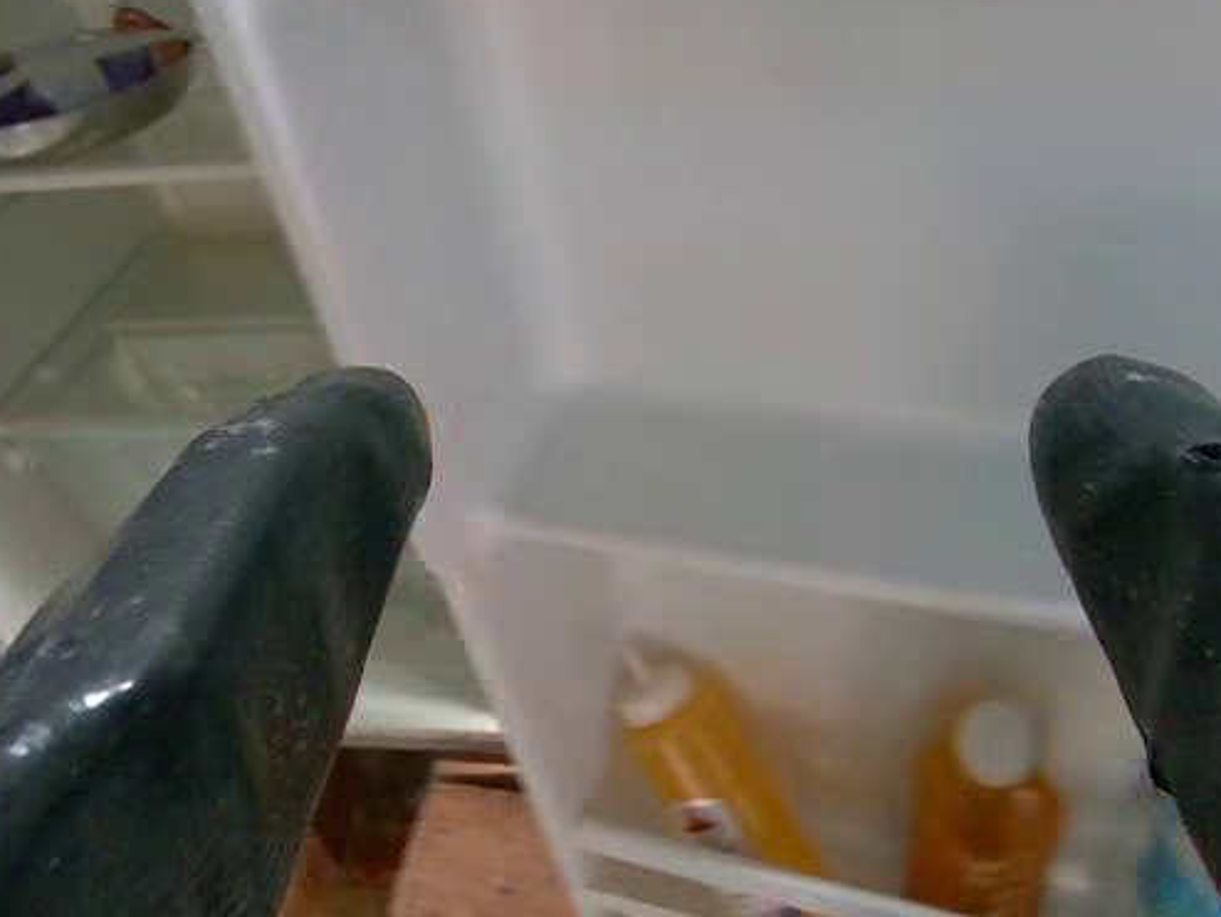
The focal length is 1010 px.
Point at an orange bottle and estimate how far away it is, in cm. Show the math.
Pixel: (989, 814)
Edge pixels: (917, 790), (1060, 828)
Size in the image = √((1060 - 917)² + (828 - 790)²) = 148 px
Actual size ≈ 6.2 cm
Depth = focal length · actual size / size in the image = 1010 · 6.2 / 148 = 42.3 cm
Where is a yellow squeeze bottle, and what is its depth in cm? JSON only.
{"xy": [688, 732], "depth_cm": 49.7}
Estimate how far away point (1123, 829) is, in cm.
44.6
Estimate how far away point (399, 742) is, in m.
0.73
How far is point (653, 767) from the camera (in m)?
0.50
